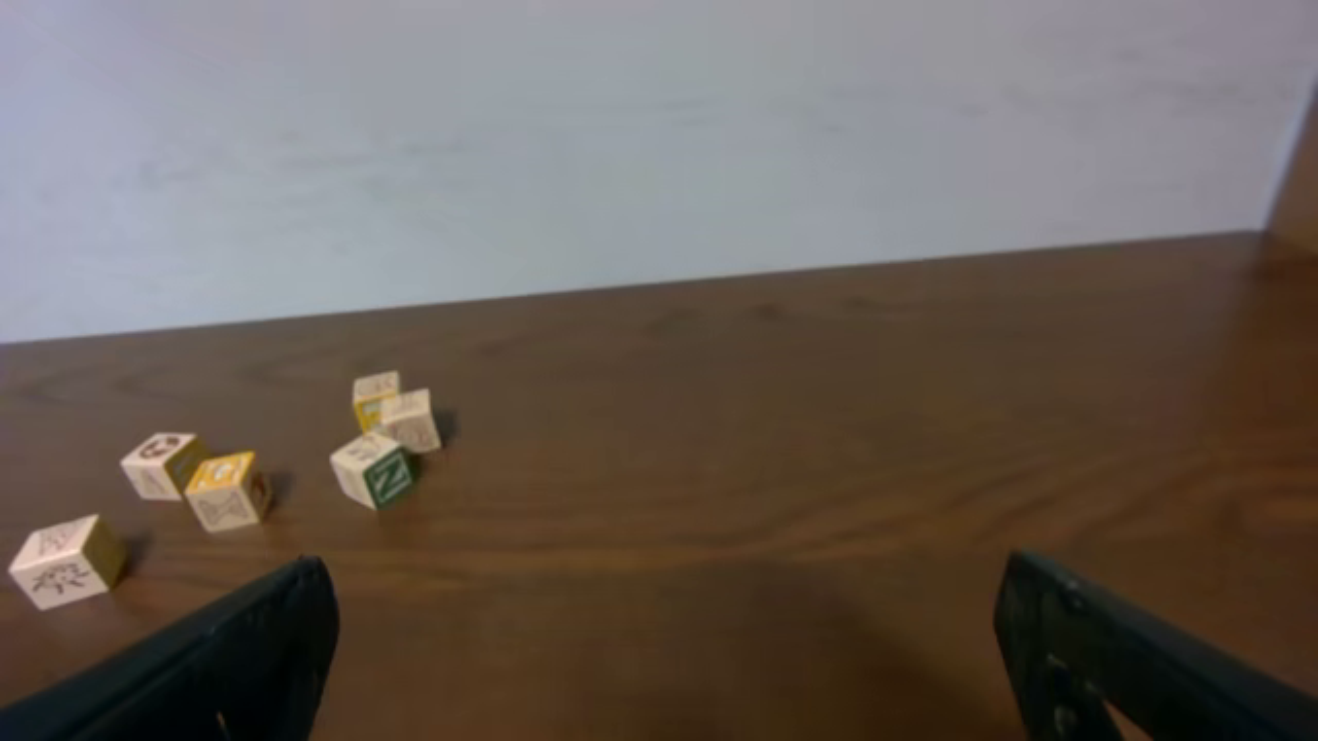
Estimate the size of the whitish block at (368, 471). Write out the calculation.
Actual span ≈ 4.0 cm
Opposite edges: (340, 486), (405, 454)
Apparent span = sqrt((405 - 340)^2 + (486 - 454)^2) = 72 px
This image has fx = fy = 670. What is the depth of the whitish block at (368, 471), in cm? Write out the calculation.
Distance = focal length * actual span / apparent span = 670 * 4.0 / 72 = 37.2 cm
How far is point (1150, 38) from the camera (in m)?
0.529
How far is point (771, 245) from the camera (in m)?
0.601
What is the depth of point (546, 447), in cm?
41.8
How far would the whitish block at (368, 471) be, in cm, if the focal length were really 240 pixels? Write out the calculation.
Distance = focal length * actual span / apparent span = 240 * 4.0 / 72 = 13.3 cm
